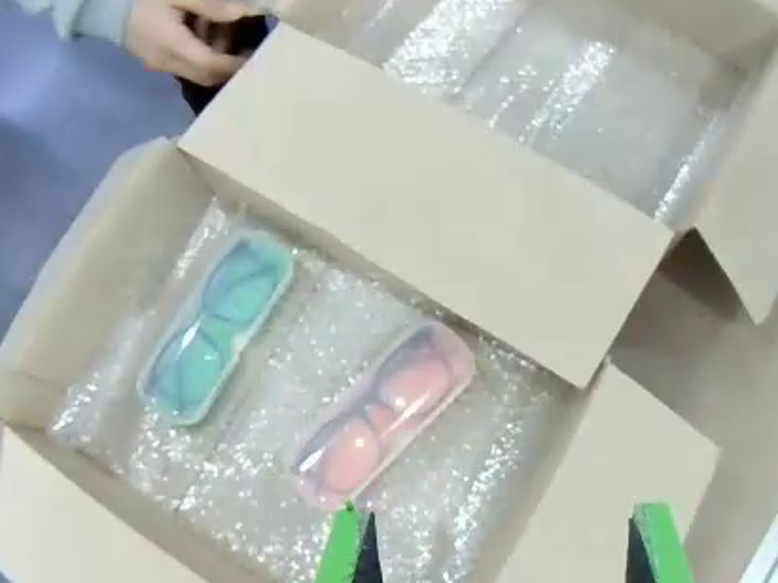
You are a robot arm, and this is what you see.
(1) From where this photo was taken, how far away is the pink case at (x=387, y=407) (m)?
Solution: 0.523 m
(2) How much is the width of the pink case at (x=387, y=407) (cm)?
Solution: 5.7 cm
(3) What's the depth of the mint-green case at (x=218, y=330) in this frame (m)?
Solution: 0.529 m
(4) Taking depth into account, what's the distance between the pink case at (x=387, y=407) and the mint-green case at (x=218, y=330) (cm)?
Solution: 15.3 cm
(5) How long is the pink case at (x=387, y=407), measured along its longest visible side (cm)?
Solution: 16.1 cm
